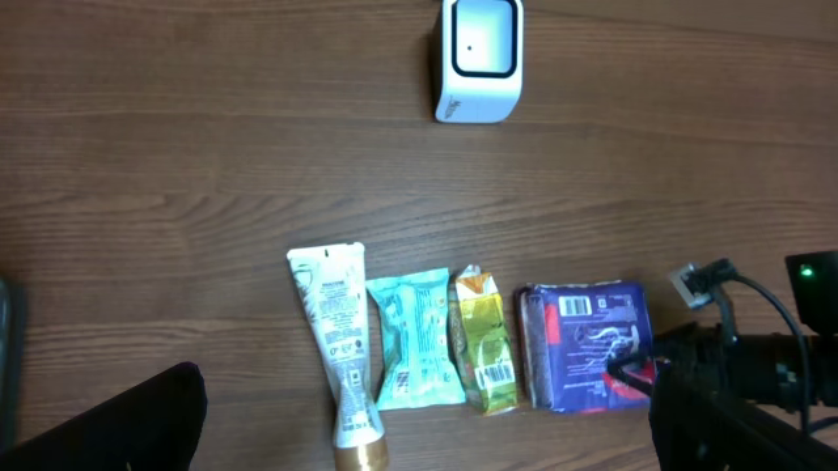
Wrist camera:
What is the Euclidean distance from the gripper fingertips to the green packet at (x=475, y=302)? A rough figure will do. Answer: 33 centimetres.
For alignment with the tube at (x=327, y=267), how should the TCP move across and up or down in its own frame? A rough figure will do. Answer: Left 9 centimetres / down 14 centimetres.
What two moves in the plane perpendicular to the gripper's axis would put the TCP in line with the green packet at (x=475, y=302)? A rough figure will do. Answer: Right 5 centimetres / down 17 centimetres.
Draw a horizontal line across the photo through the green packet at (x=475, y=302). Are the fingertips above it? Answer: No.
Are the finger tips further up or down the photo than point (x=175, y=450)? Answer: Up.
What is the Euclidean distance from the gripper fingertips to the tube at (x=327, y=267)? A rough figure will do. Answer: 33 centimetres.
